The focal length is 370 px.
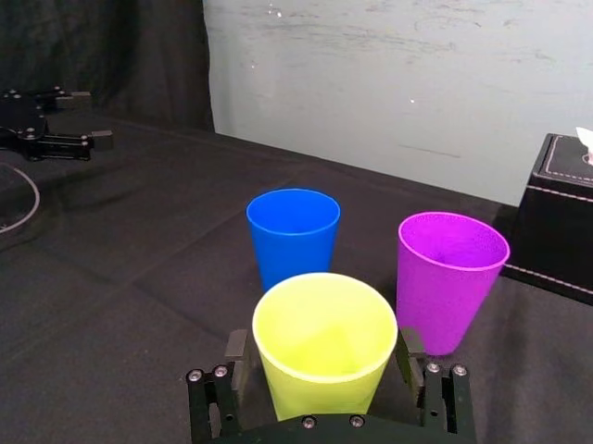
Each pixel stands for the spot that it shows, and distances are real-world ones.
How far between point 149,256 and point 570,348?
34.2cm

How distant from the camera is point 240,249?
1.142 ft

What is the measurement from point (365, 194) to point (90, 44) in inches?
26.55

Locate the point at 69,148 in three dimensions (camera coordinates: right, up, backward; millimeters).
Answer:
(-217, 75, -342)

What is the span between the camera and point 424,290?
213 millimetres

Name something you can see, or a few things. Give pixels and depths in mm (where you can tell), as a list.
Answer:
- yellow-green cup [324,343]: 201 mm
- blue cup [292,232]

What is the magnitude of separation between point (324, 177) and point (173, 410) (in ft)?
1.134

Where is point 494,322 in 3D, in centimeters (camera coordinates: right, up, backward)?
(14.5, -7.1, -27.0)

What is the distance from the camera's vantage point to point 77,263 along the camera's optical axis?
0.326m

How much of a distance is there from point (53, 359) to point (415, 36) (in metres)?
0.689

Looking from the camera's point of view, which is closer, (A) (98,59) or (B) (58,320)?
(B) (58,320)

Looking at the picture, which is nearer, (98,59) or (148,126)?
(148,126)

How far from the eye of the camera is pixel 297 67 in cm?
80.2

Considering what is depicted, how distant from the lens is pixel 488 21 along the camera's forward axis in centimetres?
56.9

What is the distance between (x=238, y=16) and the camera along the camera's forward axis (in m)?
0.831

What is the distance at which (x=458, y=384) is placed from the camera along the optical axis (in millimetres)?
145

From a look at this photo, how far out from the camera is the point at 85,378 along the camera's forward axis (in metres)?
0.226

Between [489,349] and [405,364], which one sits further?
[489,349]
